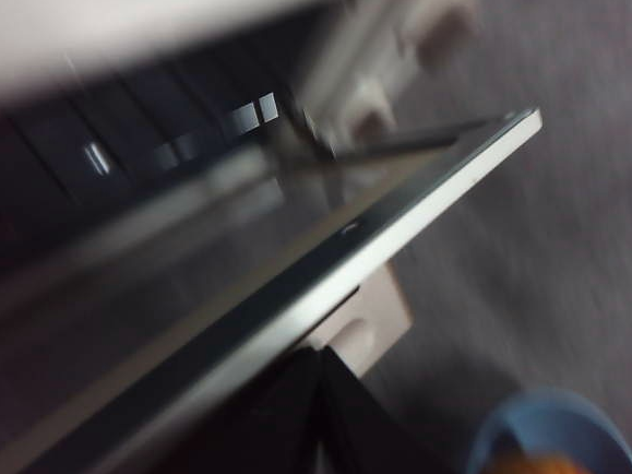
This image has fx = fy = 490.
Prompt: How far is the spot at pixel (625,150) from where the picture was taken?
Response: 47.7 centimeters or so.

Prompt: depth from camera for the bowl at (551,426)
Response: Roughly 29.2 centimeters.

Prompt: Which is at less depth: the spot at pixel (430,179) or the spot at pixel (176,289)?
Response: Going with the spot at pixel (430,179).

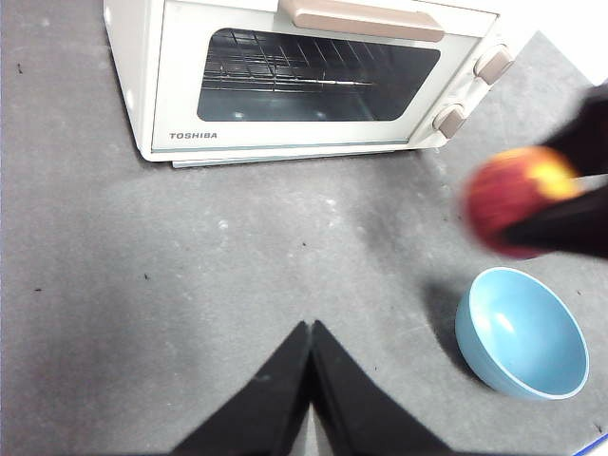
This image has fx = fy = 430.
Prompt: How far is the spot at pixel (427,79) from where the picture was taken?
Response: 43.6 centimeters or so.

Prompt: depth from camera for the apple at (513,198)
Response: Roughly 25.1 centimeters.

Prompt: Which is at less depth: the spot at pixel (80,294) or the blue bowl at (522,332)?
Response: Going with the spot at pixel (80,294).

